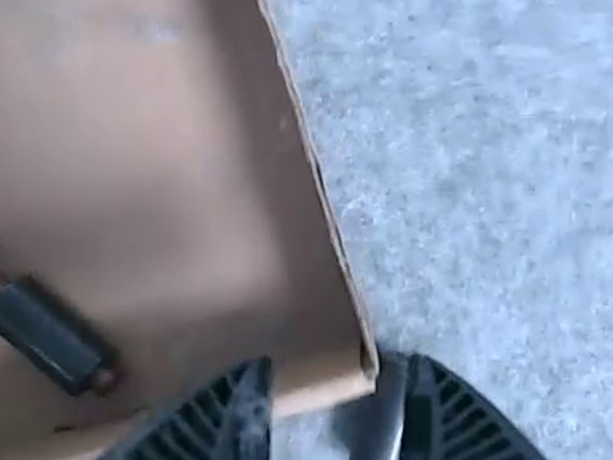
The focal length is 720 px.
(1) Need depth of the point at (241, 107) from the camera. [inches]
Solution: 8.6 inches.
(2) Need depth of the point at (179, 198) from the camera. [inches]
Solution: 8.6 inches.
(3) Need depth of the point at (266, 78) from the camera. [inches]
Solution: 8.6 inches.
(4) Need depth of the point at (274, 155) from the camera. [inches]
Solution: 8.6 inches.
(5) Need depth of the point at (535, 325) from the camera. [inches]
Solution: 8.3 inches.
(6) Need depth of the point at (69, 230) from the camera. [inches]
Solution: 8.8 inches.
